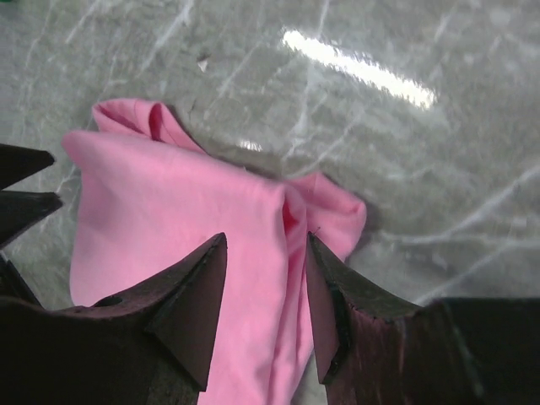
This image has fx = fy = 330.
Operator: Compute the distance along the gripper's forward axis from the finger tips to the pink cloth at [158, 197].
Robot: 7.0cm
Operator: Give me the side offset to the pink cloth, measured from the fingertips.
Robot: left by 7.9cm
